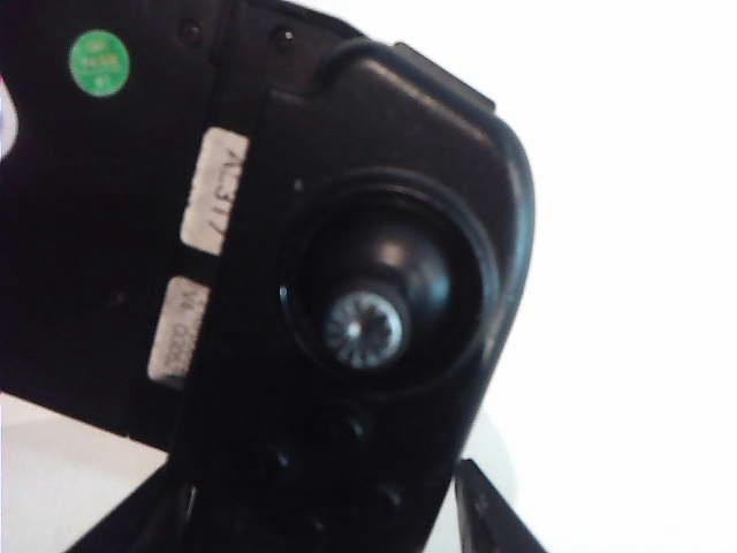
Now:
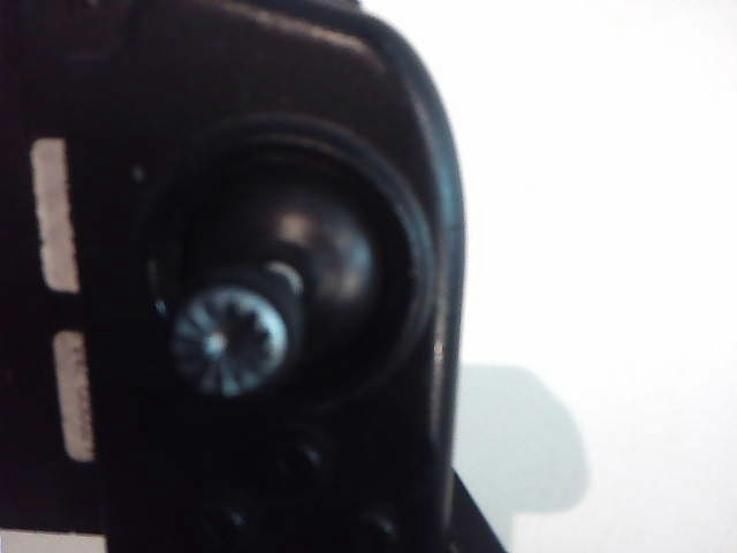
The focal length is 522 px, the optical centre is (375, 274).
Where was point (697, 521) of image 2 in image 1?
out of view
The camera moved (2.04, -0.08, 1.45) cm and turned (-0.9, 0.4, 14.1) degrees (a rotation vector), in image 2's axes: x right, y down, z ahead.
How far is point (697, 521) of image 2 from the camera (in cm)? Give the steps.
Match in image 1: out of view, so can't triangulate
Depth by eye ≈ 11.8 cm
